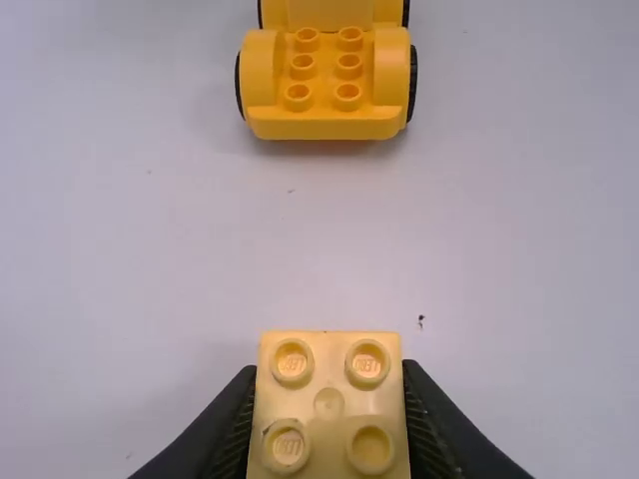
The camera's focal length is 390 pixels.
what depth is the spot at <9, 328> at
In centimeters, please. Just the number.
11.4
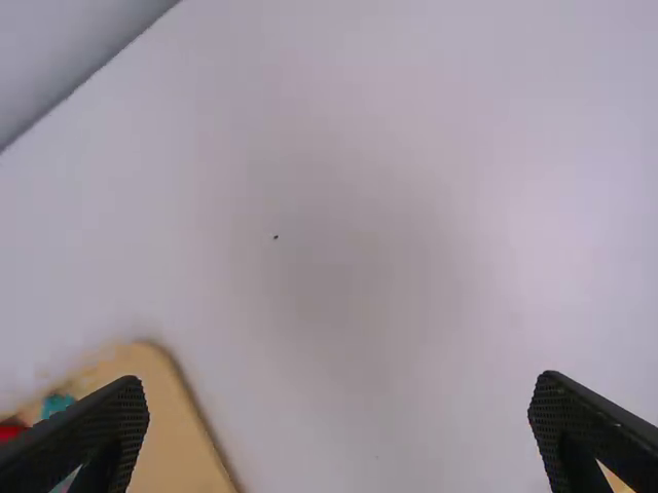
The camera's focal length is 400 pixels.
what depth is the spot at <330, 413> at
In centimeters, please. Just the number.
27.5
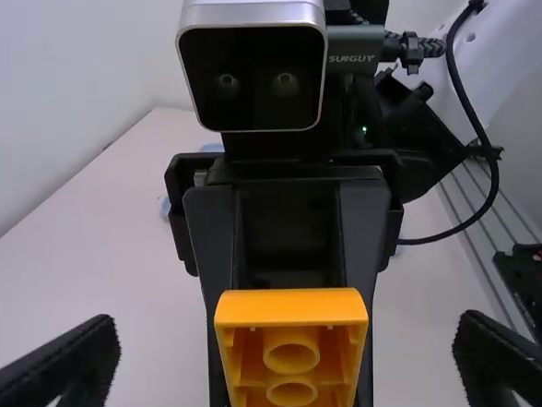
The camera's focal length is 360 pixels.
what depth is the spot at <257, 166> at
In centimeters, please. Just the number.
14.6
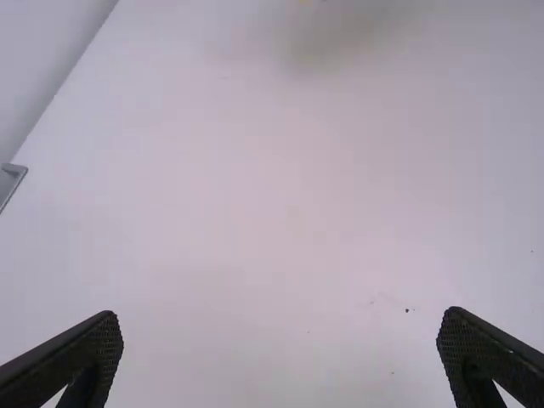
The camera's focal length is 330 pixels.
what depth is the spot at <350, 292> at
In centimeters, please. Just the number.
21.8
